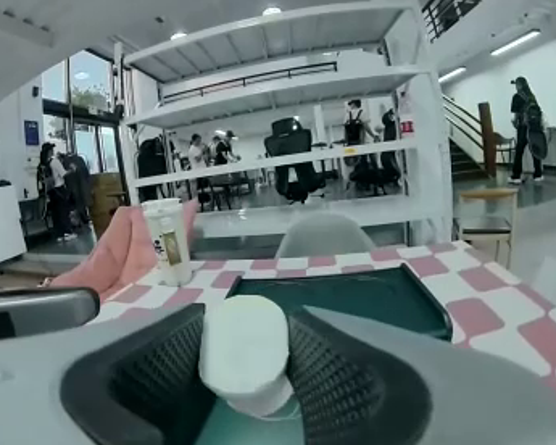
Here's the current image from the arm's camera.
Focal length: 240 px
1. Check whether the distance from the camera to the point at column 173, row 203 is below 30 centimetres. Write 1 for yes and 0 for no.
0
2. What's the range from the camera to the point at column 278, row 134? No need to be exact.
237 centimetres or so.
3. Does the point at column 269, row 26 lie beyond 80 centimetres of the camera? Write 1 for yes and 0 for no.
1
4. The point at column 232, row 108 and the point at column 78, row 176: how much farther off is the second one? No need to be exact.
I'd say 201 centimetres.
